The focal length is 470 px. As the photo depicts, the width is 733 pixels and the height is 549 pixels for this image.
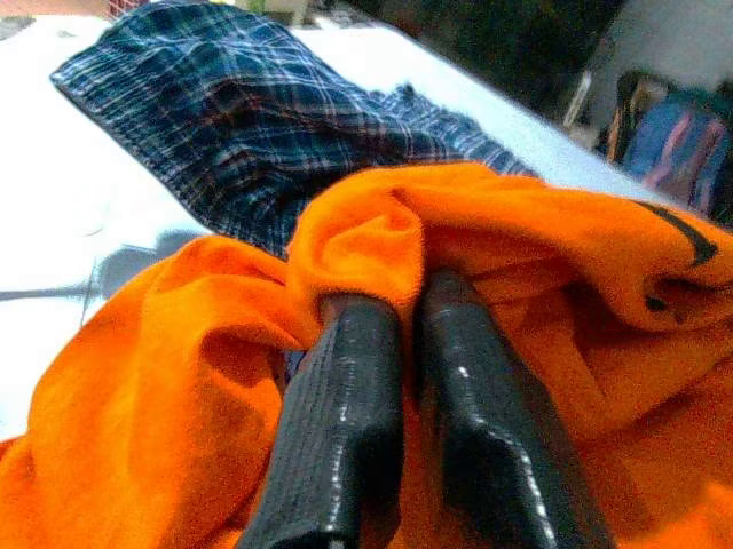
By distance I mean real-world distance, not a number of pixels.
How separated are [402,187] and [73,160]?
0.811 ft

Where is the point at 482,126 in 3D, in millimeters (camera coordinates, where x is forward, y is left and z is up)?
(554, -137, 173)

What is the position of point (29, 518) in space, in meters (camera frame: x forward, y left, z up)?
(0.113, 0.083, -0.061)

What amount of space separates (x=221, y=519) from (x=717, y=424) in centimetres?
11.3

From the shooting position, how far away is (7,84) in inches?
11.55

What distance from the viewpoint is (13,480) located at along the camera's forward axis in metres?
0.120

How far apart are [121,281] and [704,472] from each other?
22.5 centimetres

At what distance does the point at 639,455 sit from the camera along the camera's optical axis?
0.106m

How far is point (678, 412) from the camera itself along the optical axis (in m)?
0.105

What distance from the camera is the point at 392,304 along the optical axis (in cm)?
7.8

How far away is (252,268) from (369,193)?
3.31 inches

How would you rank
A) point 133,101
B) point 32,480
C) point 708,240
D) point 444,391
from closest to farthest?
1. point 444,391
2. point 708,240
3. point 32,480
4. point 133,101

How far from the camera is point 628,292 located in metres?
0.090

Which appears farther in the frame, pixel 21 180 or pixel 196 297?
pixel 21 180

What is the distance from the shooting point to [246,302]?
0.132 m

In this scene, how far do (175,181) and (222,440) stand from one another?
0.433 ft

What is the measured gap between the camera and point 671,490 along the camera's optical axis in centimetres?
10.3

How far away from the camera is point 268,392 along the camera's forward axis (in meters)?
0.116

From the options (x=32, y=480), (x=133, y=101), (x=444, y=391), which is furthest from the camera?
(x=133, y=101)

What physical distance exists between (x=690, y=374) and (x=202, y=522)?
0.111 meters

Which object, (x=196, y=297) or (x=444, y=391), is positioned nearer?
(x=444, y=391)

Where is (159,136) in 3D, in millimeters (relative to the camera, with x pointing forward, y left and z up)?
(196, 89, 57)
